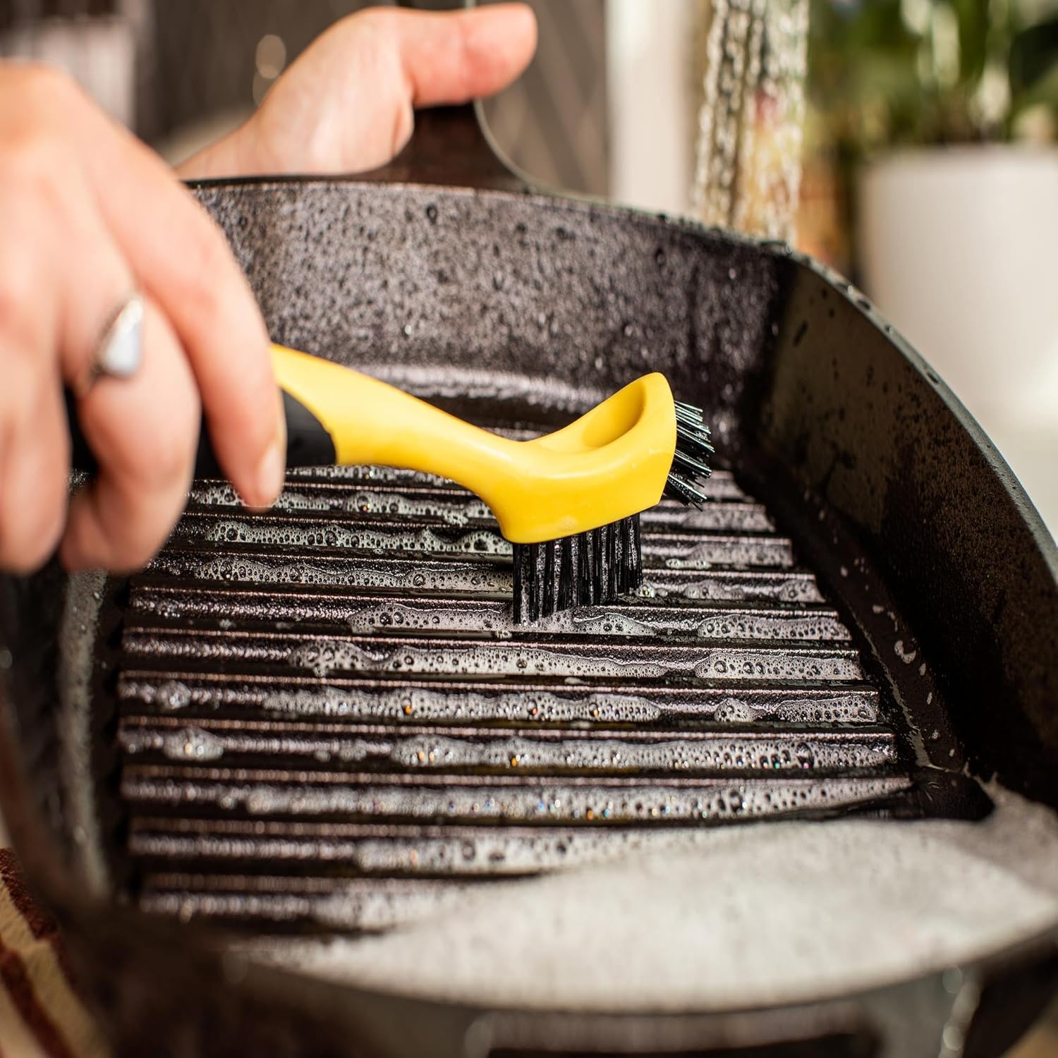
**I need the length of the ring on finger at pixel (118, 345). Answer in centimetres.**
1.9 cm

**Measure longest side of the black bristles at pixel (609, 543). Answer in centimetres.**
6.2 cm

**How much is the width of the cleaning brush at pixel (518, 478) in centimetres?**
4.1 cm

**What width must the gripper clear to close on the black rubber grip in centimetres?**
2.1 cm

